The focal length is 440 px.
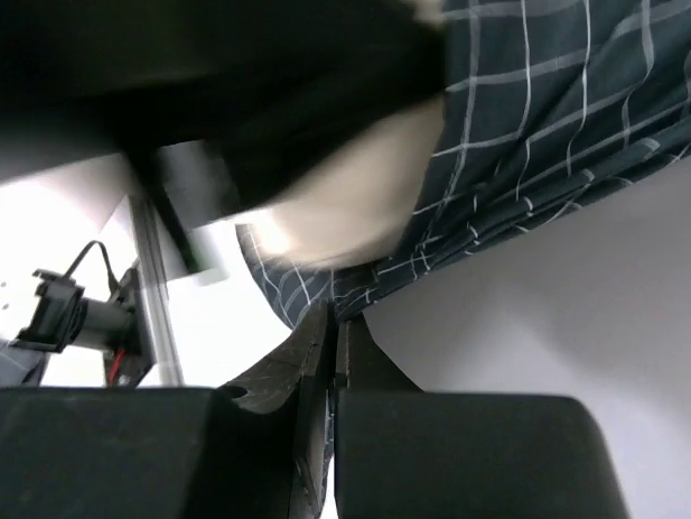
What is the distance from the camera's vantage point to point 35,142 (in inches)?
2.70

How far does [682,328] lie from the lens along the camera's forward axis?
18.8 centimetres

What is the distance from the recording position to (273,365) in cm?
9.0

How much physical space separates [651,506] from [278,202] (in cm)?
19.4

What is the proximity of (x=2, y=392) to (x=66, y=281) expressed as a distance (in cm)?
54.2

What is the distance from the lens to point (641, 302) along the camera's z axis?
7.95 inches

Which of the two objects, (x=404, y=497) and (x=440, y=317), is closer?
(x=404, y=497)

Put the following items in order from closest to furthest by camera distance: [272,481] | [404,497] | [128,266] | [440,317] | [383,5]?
[404,497] < [272,481] < [383,5] < [440,317] < [128,266]

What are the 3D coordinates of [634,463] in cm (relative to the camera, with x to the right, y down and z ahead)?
(12.4, 8.8, 18.5)

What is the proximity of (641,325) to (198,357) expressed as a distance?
382mm

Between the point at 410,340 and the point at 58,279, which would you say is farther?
the point at 58,279

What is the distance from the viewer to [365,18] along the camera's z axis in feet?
0.297

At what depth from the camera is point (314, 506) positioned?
0.264 ft

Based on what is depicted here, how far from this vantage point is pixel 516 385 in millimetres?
229

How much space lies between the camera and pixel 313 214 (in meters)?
0.129

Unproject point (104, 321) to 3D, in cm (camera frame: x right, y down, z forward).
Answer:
(-29.2, 7.5, 53.5)

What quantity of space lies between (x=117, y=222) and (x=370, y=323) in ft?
2.009

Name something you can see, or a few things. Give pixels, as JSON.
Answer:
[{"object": "pillow", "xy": [355, 202]}, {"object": "pillowcase", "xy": [545, 100]}]
